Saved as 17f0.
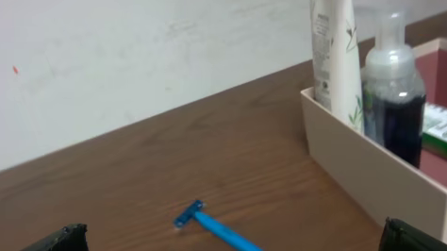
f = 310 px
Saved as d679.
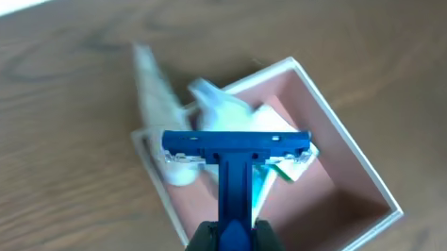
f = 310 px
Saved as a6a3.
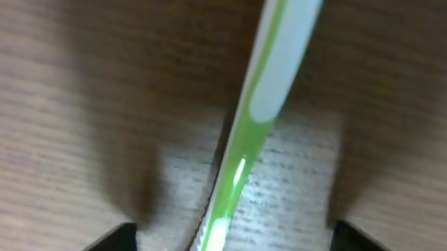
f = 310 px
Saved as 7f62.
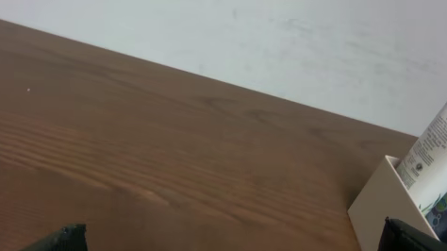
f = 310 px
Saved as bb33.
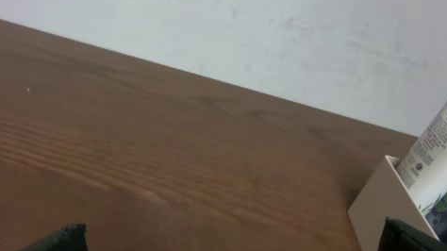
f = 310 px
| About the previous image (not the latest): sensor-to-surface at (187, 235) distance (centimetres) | 29.2 |
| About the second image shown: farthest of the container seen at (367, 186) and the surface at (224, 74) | surface at (224, 74) |
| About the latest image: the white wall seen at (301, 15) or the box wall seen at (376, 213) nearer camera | box wall |
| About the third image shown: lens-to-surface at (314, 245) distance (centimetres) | 10.4 |
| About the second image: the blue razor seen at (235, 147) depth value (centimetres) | 9.0 |
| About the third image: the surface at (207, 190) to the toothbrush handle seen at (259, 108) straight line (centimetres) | 3.6 |
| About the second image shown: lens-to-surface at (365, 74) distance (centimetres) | 44.5 |
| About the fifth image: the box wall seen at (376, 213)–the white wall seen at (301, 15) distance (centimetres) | 36.6 |
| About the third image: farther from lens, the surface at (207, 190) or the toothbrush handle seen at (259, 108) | surface at (207, 190) |
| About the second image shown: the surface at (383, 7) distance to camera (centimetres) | 49.4 |
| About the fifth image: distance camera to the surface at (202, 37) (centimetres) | 57.9 |
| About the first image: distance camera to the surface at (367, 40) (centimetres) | 66.5 |
